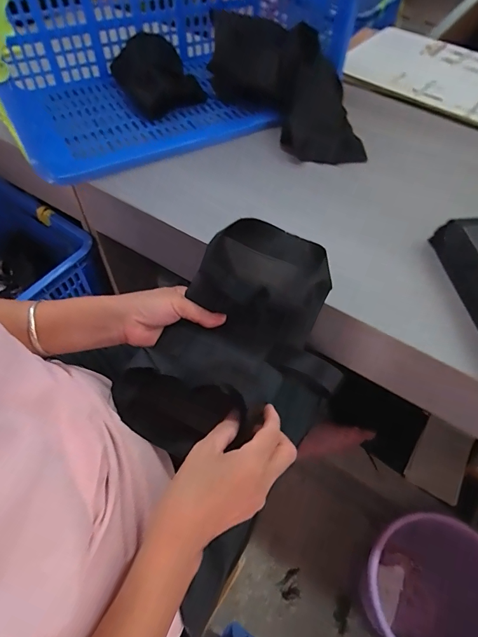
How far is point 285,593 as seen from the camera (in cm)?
93.5

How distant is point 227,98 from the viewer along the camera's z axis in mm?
771

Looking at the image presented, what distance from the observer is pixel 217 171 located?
0.702 meters

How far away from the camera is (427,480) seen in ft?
2.901

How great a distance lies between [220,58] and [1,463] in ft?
2.493

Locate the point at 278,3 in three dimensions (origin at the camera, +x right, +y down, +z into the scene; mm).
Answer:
(81, -656, 805)

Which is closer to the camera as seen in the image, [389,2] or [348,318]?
[348,318]

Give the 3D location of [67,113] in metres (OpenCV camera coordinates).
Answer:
(-0.330, -0.395, 0.745)

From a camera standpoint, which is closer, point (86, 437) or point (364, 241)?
point (86, 437)

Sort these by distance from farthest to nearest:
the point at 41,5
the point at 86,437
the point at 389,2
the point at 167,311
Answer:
1. the point at 389,2
2. the point at 41,5
3. the point at 167,311
4. the point at 86,437

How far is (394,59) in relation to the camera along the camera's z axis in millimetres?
937

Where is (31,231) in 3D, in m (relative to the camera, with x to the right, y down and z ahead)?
(-0.509, -0.213, 0.948)

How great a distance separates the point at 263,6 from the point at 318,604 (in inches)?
53.77

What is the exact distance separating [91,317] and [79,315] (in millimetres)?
13

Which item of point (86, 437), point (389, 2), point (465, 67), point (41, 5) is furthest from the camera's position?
point (389, 2)

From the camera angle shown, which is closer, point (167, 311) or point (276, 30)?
point (167, 311)

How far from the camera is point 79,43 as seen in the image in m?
0.756

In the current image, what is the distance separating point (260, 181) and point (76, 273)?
0.407 metres

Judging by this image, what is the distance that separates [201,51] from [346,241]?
1.918ft

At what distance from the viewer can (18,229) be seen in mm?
941

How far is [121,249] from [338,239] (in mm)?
406

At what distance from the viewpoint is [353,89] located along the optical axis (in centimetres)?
85.5

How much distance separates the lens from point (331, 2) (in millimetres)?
715
